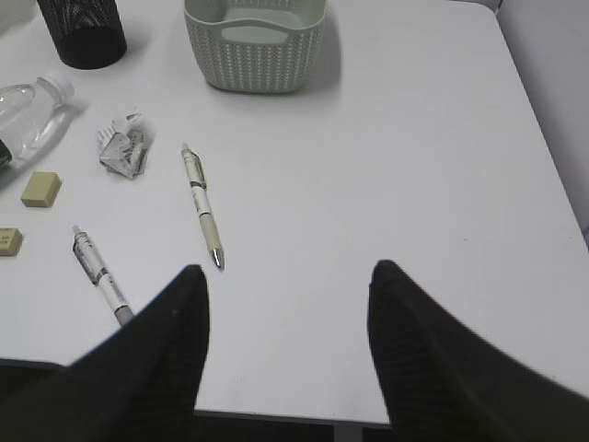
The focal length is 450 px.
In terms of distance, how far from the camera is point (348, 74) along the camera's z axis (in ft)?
1.79

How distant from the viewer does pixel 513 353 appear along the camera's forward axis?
0.35 m

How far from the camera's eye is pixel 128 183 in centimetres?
42.9

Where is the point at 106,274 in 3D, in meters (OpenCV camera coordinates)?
(-0.152, 0.057, 0.363)

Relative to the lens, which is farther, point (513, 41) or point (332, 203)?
point (513, 41)

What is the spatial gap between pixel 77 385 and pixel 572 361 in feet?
1.27

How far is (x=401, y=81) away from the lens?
54.5 cm

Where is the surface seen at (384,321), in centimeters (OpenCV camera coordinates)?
(2.1, 2.8, 10.6)

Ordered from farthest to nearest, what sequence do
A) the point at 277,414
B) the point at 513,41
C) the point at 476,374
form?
the point at 513,41
the point at 277,414
the point at 476,374

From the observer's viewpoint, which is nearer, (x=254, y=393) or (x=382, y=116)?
(x=254, y=393)

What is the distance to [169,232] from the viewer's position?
0.40m

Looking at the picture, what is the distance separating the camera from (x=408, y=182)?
1.478 ft

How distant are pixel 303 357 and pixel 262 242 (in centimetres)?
10.6

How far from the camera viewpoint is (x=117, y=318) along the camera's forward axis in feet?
1.13

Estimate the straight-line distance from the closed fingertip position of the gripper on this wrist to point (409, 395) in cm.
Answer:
4.0

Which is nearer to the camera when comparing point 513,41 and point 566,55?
point 566,55

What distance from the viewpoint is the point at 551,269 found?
1.315 ft

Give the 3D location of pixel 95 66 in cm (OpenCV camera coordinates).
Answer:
(-23.1, -15.7, 52.2)

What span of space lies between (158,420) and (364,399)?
0.912 ft

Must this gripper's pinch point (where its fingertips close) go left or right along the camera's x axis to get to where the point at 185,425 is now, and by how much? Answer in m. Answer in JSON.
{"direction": "left", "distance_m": 0.023}

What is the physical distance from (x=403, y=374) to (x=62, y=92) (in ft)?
1.52

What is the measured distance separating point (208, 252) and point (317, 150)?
0.16 meters

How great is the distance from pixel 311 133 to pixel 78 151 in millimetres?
234

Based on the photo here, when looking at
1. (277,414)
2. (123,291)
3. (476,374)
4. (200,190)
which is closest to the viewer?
(476,374)

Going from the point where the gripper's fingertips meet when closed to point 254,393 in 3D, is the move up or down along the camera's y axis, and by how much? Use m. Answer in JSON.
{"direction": "down", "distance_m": 0.110}

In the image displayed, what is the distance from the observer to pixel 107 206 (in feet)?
1.35

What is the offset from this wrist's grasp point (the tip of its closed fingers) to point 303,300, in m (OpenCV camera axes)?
(0.007, 0.053, 0.246)
